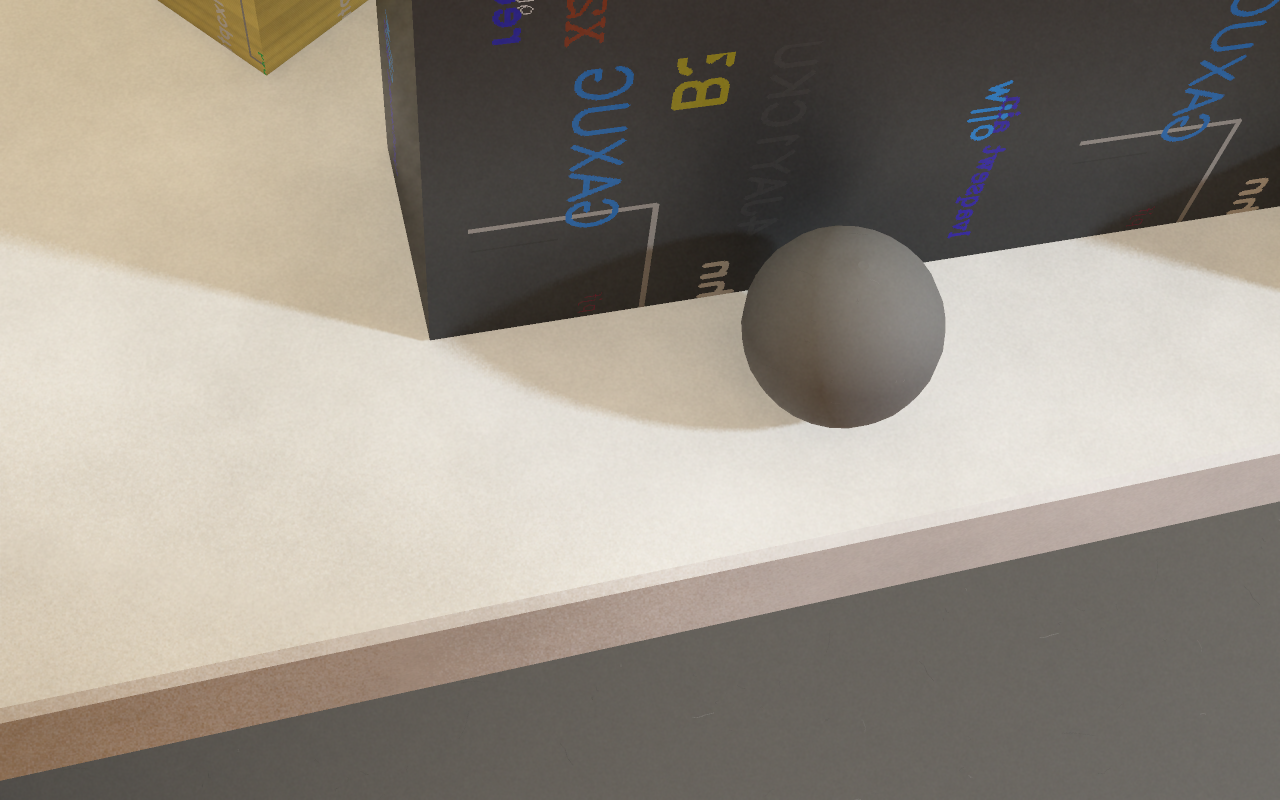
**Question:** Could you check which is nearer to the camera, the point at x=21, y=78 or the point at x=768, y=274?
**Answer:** The point at x=768, y=274

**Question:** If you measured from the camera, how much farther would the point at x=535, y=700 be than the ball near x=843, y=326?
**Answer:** 0.868 metres

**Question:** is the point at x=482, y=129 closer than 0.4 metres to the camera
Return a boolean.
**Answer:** True

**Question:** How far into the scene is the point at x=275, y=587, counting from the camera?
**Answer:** 0.285 metres

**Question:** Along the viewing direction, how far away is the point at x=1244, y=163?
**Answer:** 0.337 metres

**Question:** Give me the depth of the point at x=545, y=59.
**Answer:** 0.256 metres

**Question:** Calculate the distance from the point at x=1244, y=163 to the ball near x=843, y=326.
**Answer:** 0.115 metres

